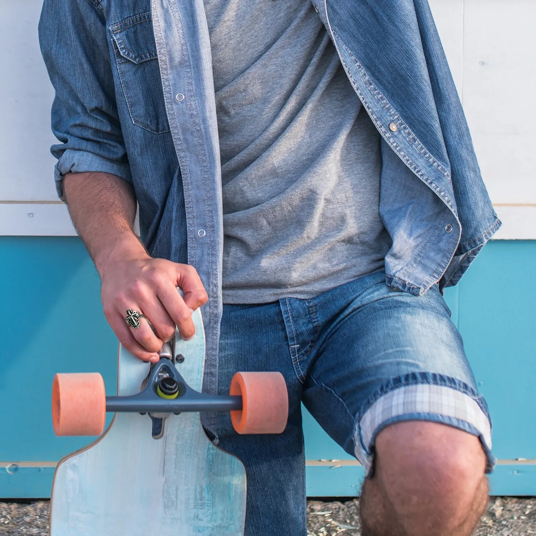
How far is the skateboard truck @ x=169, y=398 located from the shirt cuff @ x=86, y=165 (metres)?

0.382

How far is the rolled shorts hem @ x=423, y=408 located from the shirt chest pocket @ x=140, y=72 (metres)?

0.610

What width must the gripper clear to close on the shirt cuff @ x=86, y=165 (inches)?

4.0

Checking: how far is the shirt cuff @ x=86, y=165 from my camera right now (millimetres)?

1325

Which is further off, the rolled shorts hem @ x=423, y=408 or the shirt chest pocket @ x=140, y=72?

shirt chest pocket

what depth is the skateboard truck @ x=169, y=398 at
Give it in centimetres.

110.9

